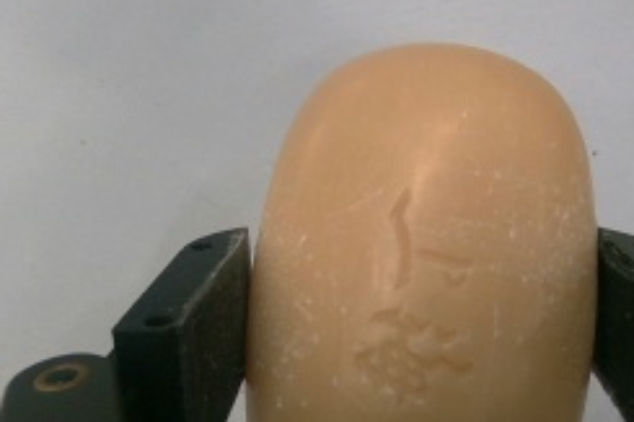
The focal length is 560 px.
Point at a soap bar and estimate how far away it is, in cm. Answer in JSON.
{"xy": [423, 283], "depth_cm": 7.9}
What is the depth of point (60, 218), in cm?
16.0
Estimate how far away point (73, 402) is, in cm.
6.7
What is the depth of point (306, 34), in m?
0.163
